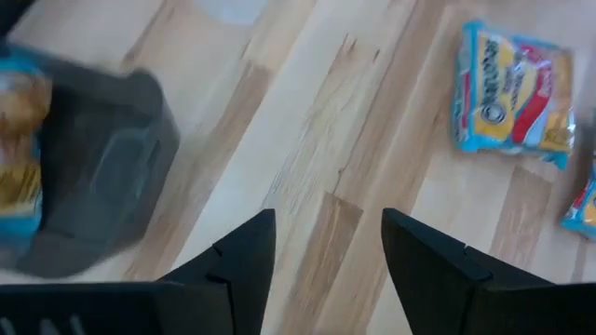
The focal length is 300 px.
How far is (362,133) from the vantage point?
0.300 meters

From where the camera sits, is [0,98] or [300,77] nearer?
[0,98]

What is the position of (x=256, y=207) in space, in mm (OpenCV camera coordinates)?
(-40, 33, 272)

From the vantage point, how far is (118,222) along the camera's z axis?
19.1 cm

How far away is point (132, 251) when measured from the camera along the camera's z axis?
0.822 ft

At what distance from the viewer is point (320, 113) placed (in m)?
0.298

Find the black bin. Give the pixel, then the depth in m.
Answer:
(93, 194), 0.255 m

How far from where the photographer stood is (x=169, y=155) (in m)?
0.254

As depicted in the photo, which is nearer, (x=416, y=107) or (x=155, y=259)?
(x=155, y=259)

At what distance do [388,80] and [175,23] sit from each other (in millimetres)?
222

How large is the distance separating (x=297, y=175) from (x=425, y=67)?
0.184 metres

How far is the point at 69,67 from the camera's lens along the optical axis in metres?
0.233

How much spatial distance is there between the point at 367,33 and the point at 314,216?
204mm

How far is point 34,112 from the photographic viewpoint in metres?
0.228

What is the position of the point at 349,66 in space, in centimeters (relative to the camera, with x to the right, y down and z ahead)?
(5.1, -10.8, 31.2)

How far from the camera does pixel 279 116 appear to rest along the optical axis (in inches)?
11.46

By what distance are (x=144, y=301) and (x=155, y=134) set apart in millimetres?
191

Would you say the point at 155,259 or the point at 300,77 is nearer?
the point at 155,259
